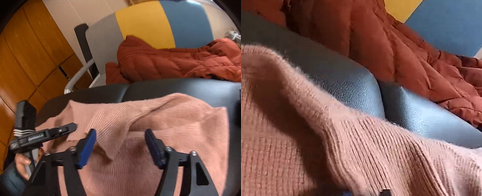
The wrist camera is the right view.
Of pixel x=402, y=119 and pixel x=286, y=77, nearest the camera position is pixel x=286, y=77.
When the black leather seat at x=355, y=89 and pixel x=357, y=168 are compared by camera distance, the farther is the black leather seat at x=355, y=89.
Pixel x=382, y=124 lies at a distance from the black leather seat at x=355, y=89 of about 3.3 in.
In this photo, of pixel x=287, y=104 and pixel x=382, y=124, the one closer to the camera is pixel x=287, y=104.
